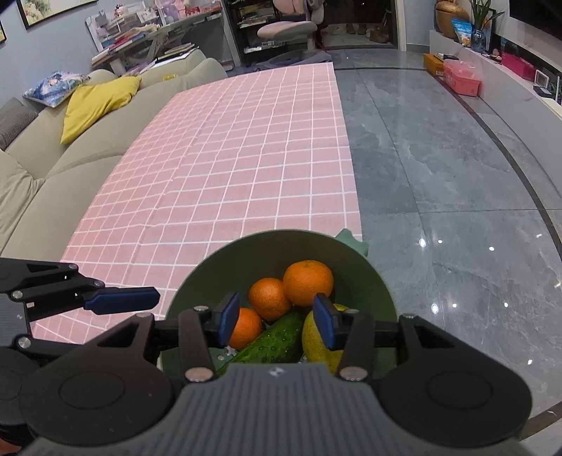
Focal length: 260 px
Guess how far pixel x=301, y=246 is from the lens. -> 24.4 cm
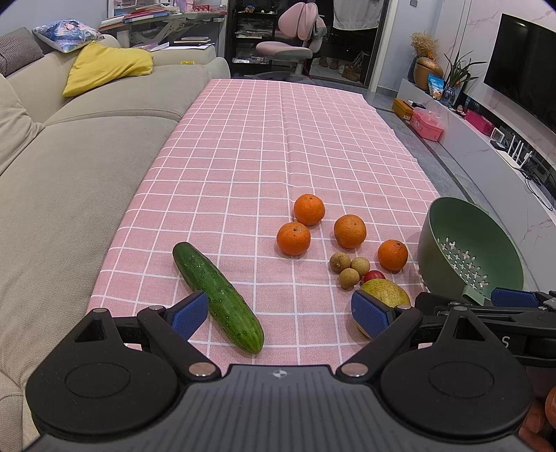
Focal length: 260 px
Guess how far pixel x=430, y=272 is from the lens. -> 28.9 cm
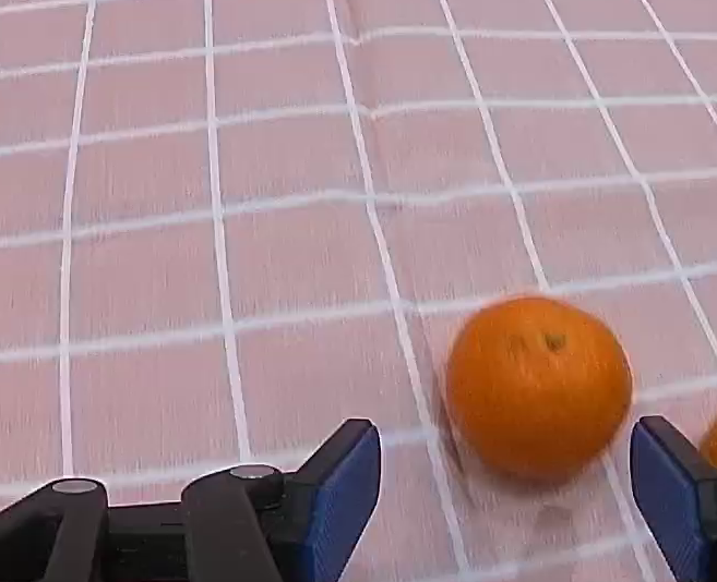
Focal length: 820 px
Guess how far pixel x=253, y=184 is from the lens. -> 25.0 cm
